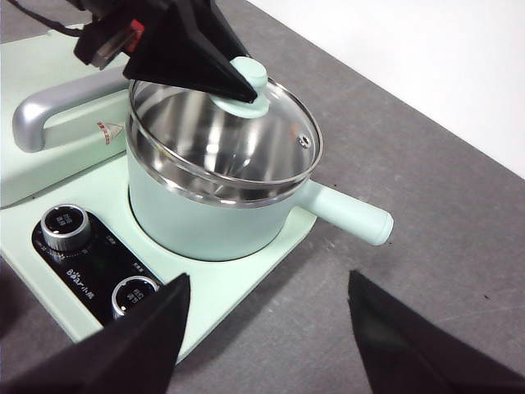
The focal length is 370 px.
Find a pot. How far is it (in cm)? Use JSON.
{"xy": [199, 189], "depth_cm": 25.3}
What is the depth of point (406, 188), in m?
0.542
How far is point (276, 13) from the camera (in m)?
0.787
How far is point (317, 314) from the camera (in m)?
0.378
